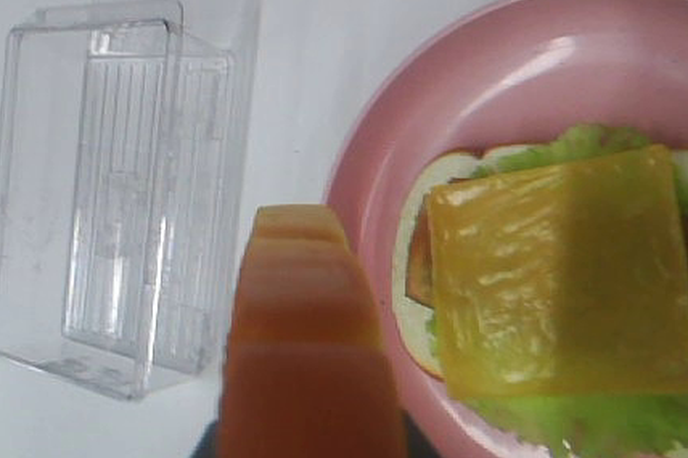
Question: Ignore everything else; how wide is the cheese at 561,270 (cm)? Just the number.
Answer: 8.6

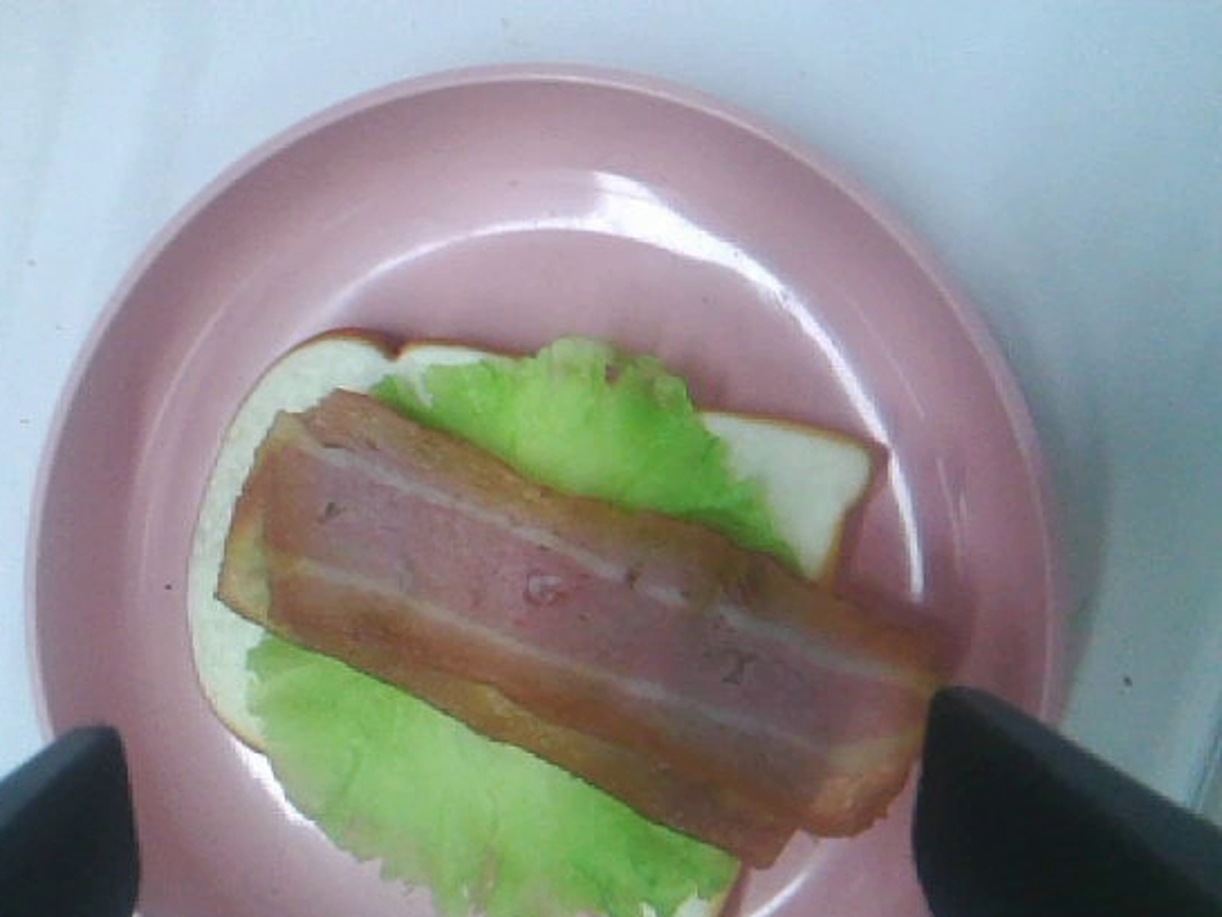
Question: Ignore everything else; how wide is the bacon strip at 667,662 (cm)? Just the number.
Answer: 5.1

